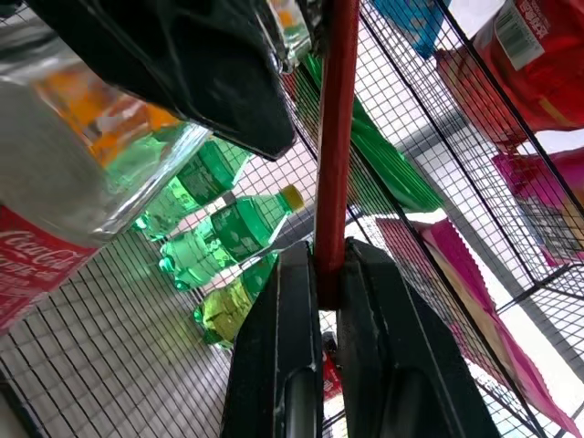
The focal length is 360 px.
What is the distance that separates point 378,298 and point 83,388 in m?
0.18

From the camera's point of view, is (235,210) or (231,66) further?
(235,210)

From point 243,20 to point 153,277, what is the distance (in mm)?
313

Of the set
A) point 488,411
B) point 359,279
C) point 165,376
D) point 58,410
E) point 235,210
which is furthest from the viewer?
point 235,210

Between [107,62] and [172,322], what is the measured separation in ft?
0.94

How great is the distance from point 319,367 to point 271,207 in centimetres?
32.6

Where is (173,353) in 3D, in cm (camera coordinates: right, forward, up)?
(-8.8, 27.7, -10.6)

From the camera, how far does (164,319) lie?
0.981 ft

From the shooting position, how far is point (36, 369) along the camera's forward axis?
0.16 meters

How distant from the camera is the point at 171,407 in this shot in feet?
0.75

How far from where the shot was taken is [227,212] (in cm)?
36.7

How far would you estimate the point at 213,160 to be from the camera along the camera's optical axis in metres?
0.34

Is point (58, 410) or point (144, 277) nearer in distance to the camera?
point (58, 410)

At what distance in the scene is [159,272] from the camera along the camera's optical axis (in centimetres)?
35.1

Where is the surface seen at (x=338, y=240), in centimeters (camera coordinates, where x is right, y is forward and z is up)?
(1.2, 8.5, -0.5)

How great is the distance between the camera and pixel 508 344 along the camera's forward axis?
20.7 centimetres

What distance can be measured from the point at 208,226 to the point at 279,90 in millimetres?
322

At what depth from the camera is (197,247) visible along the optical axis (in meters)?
0.37

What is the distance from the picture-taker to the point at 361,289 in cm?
7.3

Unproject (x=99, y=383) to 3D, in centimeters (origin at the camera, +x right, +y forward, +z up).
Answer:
(-10.1, 19.0, -9.0)

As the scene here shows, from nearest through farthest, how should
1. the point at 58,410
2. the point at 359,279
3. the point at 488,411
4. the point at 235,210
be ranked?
the point at 488,411 → the point at 359,279 → the point at 58,410 → the point at 235,210

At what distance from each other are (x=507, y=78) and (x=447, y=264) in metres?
0.19

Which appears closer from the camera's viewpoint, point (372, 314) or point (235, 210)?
point (372, 314)
